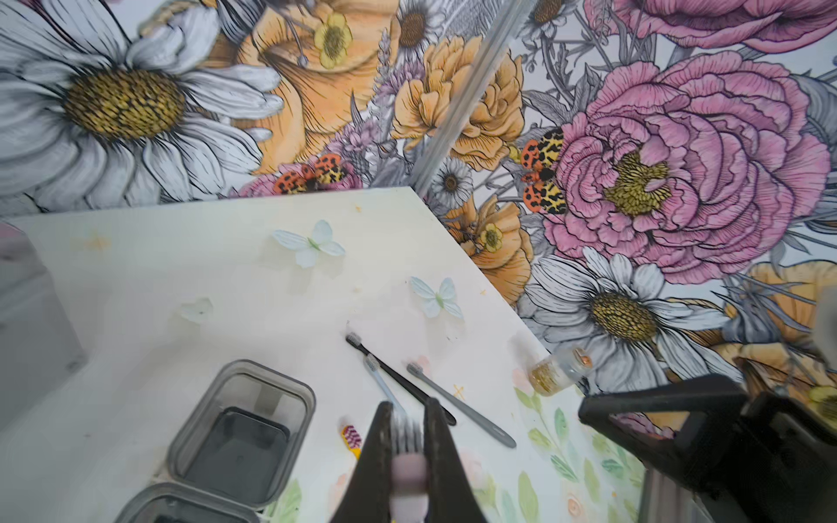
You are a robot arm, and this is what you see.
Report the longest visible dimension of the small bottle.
Best guess, 10.3 cm.
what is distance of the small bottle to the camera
Looks like 48.2 cm.
